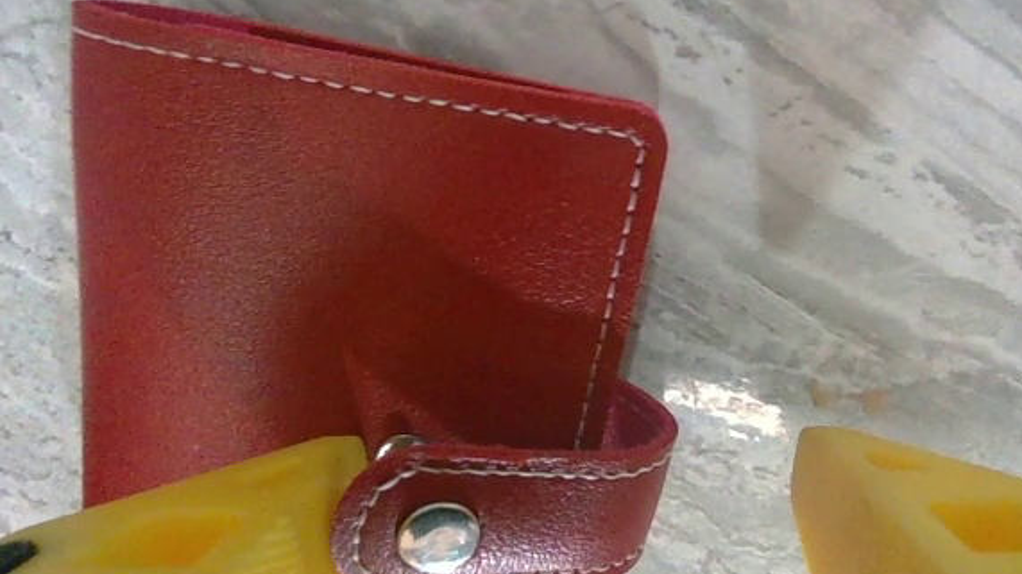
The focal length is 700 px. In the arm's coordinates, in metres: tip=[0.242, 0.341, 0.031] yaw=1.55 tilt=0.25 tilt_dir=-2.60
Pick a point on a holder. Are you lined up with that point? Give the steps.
Holder: pixel (358, 219)
Going straight down, the gripper lands at: (583, 465)
Offset right in the image ≈ -0.026 m
Offset up in the image ≈ 0.035 m
Image right, in the arm's axes = (cos(yaw), sin(yaw)) = (cos(1.55), sin(1.55)) = (0.021, 1.000)
Image up, in the arm's axes = (-sin(yaw), cos(yaw)) = (-1.000, 0.021)
Move = offset right * image right + offset up * image up = -0.026 * (0.021, 1.000) + 0.035 * (-1.000, 0.021) = (-0.036, -0.025) m
Target = tip + move = (0.242, 0.341) + (-0.036, -0.025) = (0.206, 0.316) m
Length of the move = sqrt((-0.036)^2 + (-0.025)^2) = 0.044 m
Lined up (within 0.02 m)? 0.044 >= 0.02, so no
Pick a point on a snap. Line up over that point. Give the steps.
Snap: pixel (439, 535)
Going straight down, the gripper lands at: (583, 465)
Offset right in the image ≈ -0.015 m
Offset up in the image ≈ 0.001 m
Image right, in the arm's axes = (cos(yaw), sin(yaw)) = (cos(1.55), sin(1.55)) = (0.021, 1.000)
Image up, in the arm's axes = (-sin(yaw), cos(yaw)) = (-1.000, 0.021)
Move = offset right * image right + offset up * image up = -0.015 * (0.021, 1.000) + 0.001 * (-1.000, 0.021) = (-0.001, -0.015) m
Target = tip + move = (0.242, 0.341) + (-0.001, -0.015) = (0.241, 0.326) m
Length of the move = sqrt((-0.001)^2 + (-0.015)^2) = 0.015 m
Lined up already (within 0.02 m)? 0.015 < 0.02, so yes
